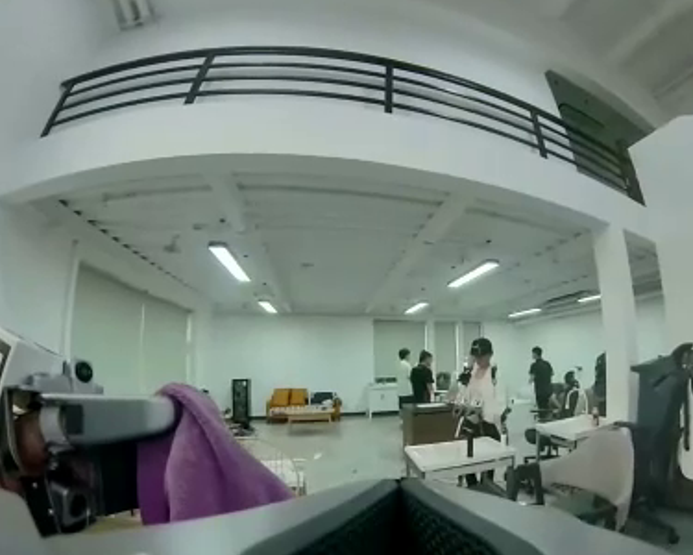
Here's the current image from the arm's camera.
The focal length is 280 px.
In this photo, does the cloth near <204, 459> lie less than 41 cm from the point the shot was taken from?
yes
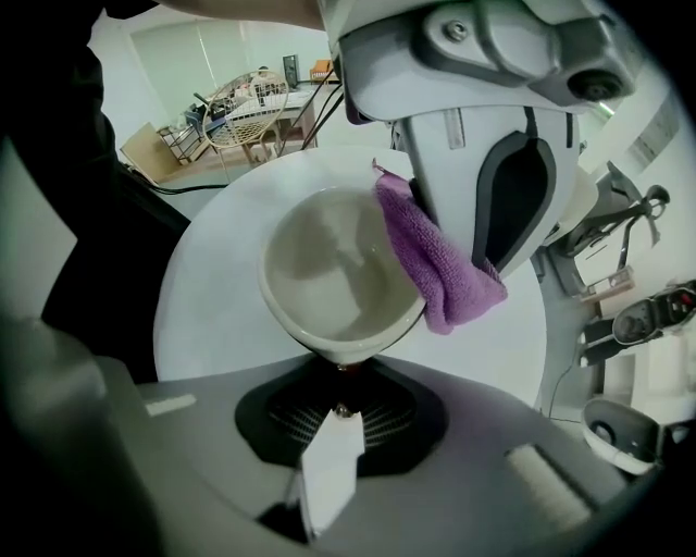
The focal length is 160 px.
In this photo, does the spot at <214, 325> lie less than 21 cm from the point the shot was taken from?
yes
